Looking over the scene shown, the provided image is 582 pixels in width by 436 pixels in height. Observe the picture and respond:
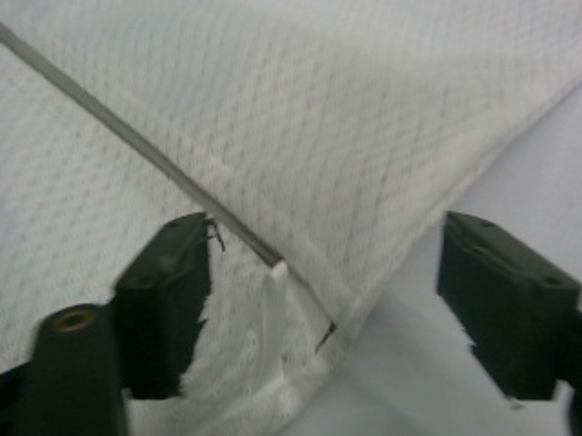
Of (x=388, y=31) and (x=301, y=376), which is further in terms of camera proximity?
(x=388, y=31)

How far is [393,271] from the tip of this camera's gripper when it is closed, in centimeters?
3.6

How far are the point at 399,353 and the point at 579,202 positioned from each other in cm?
9.2

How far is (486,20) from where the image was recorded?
0.192 meters

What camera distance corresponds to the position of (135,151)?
0.168m

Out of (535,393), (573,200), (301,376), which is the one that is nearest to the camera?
(535,393)

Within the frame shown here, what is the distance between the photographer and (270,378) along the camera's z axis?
0.116 metres

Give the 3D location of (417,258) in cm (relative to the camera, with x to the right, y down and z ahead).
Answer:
(4.6, 1.5, 14.3)

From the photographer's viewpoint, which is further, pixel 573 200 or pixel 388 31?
pixel 388 31

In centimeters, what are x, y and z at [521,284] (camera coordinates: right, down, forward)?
(3.9, 1.1, 6.6)

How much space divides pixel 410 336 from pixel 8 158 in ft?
0.600

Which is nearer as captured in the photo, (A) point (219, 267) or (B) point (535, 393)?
(B) point (535, 393)

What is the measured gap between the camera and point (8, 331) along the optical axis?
0.447 feet

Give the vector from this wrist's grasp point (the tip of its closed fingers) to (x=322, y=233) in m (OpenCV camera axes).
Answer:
(0.002, -0.001, 0.030)

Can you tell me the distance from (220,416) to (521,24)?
214mm

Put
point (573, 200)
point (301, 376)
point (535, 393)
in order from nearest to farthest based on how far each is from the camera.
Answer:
point (535, 393), point (301, 376), point (573, 200)

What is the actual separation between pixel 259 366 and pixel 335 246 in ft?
0.157

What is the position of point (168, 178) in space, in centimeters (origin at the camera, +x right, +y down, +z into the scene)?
(-5.0, -1.6, 16.1)

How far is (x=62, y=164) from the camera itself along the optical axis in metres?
0.169

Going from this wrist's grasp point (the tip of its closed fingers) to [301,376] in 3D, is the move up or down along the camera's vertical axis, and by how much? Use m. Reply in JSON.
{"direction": "down", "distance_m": 0.041}

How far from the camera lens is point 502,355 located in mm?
71

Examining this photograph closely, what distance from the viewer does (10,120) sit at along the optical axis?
0.594ft

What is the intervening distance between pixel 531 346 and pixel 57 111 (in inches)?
7.89

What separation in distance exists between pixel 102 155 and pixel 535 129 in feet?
0.607

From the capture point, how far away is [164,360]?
2.70 inches

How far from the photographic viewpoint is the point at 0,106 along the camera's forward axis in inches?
7.28

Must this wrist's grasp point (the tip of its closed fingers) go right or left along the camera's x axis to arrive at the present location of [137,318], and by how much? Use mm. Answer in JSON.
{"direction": "left", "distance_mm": 35}
